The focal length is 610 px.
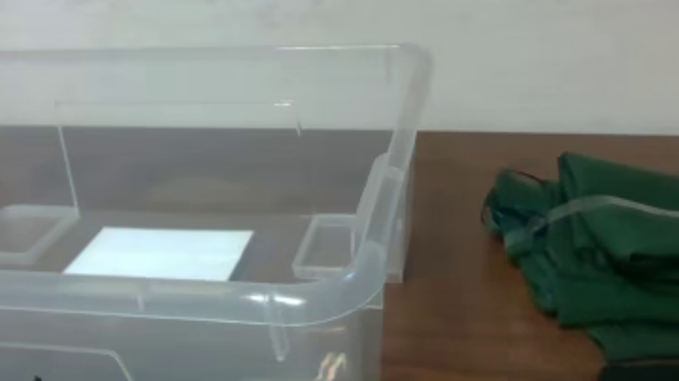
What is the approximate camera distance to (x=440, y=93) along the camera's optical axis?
0.604 m

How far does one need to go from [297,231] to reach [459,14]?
0.262 meters

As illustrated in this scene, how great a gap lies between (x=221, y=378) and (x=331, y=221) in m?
0.254

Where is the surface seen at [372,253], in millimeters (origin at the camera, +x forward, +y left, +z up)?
(202, -11, -21)

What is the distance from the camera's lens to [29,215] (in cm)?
51.3

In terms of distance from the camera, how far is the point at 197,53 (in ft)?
1.501

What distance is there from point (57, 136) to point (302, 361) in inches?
15.16

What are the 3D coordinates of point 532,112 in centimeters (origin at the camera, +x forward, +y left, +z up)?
(59.1, -19.0, 7.6)

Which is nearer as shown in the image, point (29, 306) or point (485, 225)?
point (29, 306)

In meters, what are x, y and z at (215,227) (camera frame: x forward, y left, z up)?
(0.471, 0.093, -0.028)

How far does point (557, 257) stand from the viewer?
14.17 inches

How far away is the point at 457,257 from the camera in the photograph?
1.379 feet

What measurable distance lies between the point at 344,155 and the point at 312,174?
0.101 feet

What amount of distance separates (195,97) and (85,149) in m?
0.109

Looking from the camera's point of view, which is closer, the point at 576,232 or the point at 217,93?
the point at 576,232

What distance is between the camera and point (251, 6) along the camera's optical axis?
0.606 meters

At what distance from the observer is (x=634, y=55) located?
21.45 inches

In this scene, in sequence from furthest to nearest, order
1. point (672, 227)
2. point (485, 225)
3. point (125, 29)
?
1. point (125, 29)
2. point (485, 225)
3. point (672, 227)

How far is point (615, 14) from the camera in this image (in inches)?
20.97

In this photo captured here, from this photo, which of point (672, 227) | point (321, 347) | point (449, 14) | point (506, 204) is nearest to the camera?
point (321, 347)

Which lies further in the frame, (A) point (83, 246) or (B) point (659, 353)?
(A) point (83, 246)

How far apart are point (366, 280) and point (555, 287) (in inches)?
7.73

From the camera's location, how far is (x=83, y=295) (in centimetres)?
20.6
